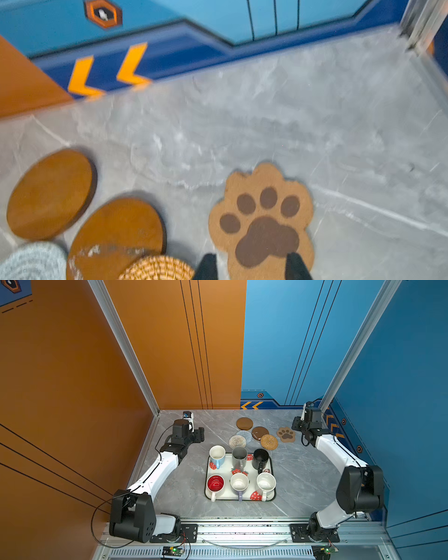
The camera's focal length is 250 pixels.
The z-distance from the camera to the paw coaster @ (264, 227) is 0.279 meters.
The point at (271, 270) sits 0.262 meters from the camera.
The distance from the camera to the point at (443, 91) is 0.297 meters.
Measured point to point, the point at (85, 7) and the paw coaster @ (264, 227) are 0.333 meters apart.
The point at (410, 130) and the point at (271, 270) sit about 0.229 meters from each other.
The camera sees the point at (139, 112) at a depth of 0.401 meters.
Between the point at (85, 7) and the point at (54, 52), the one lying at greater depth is the point at (54, 52).
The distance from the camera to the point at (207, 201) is 0.315 meters.
